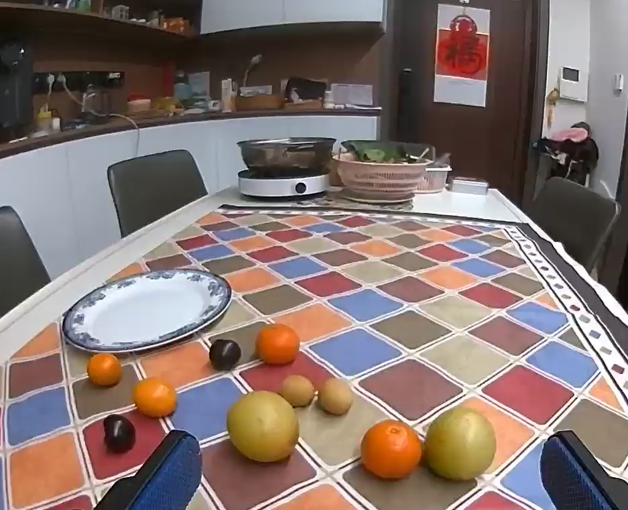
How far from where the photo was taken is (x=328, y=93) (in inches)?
89.78

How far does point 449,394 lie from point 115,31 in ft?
6.907

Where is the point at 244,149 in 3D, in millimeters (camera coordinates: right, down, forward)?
(-186, -281, 1062)

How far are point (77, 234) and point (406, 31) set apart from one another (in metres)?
2.146

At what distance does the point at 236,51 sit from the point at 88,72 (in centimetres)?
98.4

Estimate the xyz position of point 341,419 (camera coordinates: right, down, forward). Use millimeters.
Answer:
(19, 125, 297)

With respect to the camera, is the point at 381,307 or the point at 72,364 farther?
the point at 381,307

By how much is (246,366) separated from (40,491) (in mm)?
218

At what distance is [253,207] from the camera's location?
98.7 cm

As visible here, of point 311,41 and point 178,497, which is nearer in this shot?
point 178,497

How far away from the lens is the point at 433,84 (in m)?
2.354

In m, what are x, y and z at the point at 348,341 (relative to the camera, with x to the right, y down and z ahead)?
(0.034, 0.086, 0.405)

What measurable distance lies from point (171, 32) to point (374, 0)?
108.2 centimetres

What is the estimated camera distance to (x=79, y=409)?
0.305 metres

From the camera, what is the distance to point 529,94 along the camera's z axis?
2.183m

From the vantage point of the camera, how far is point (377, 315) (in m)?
0.457

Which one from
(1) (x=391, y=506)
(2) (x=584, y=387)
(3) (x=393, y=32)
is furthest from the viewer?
(3) (x=393, y=32)

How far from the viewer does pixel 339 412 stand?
29.6 cm

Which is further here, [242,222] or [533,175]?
[533,175]

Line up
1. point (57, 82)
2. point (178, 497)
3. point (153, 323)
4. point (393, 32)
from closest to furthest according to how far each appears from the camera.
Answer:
1. point (178, 497)
2. point (153, 323)
3. point (57, 82)
4. point (393, 32)

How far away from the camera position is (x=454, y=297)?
0.501 meters

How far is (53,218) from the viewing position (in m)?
1.112

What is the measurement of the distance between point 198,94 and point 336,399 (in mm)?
2540
